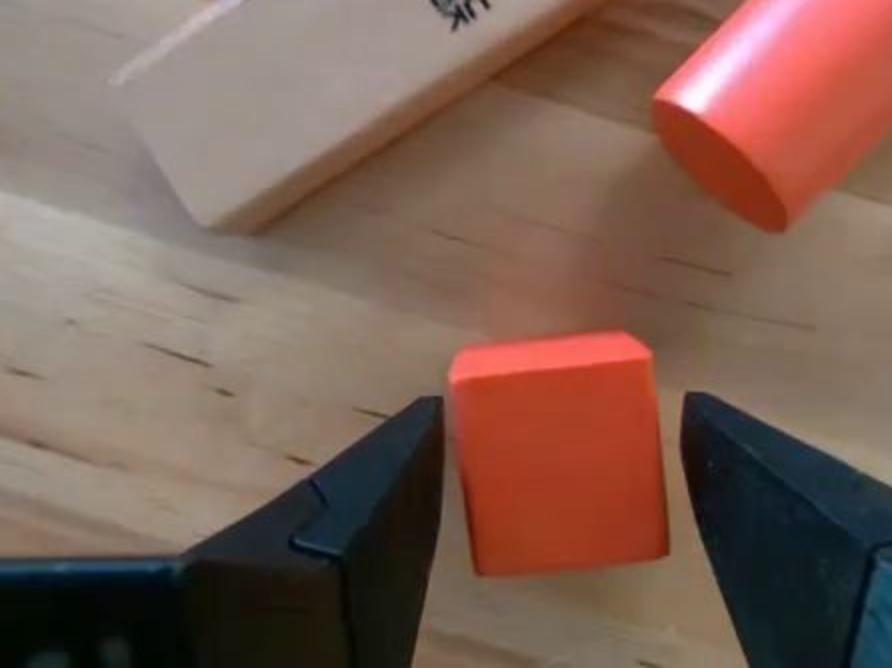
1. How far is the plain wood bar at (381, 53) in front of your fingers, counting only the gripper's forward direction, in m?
0.014 m.
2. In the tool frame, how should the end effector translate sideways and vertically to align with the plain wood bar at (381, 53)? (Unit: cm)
Left 3.1 cm / up 5.8 cm.
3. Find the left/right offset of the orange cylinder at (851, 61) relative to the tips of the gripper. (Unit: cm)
Right 3.8 cm.
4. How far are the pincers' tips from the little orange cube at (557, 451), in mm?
15 mm.
